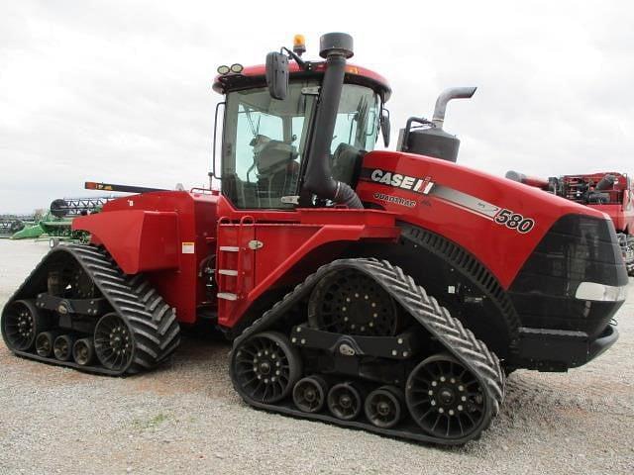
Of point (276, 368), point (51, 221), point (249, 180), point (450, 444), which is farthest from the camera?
point (51, 221)

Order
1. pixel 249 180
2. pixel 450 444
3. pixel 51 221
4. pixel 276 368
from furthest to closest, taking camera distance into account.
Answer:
pixel 51 221
pixel 249 180
pixel 276 368
pixel 450 444

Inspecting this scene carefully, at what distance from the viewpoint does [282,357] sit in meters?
4.43

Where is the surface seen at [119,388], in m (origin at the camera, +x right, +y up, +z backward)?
(-1.74, -1.33, -5.00)

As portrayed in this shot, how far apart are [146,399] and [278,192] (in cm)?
208

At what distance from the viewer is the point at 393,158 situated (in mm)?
4680

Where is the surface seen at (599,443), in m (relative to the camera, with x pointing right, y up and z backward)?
(1.97, -1.44, -3.95)

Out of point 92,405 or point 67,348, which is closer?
point 92,405

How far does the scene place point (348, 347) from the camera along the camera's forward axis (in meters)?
4.06

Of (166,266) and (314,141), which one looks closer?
(314,141)

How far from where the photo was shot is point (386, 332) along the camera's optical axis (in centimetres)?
407

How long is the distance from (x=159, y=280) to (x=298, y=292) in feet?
7.19

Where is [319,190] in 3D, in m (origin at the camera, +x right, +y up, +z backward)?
(0.02, 0.38, -4.55)

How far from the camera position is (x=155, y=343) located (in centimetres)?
531

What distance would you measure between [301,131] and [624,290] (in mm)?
2831

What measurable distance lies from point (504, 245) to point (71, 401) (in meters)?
3.64

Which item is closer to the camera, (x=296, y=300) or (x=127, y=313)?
(x=296, y=300)

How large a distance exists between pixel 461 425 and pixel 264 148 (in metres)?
2.87

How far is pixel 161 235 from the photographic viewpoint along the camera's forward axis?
18.6 feet

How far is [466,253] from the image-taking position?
166 inches

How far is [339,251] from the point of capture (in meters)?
4.59

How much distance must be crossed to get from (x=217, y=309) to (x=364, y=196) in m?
2.05

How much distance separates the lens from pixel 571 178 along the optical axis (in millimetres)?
16500
